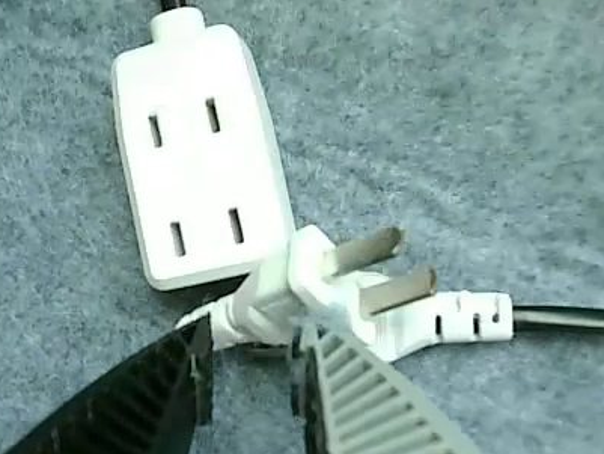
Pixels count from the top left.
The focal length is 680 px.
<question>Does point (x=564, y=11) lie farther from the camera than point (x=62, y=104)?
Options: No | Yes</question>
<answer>No</answer>
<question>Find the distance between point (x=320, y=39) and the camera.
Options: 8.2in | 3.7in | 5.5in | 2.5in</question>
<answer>5.5in</answer>
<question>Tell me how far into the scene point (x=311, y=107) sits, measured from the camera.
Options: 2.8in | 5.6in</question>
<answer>5.6in</answer>
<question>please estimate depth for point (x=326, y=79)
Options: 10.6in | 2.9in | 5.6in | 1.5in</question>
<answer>5.6in</answer>
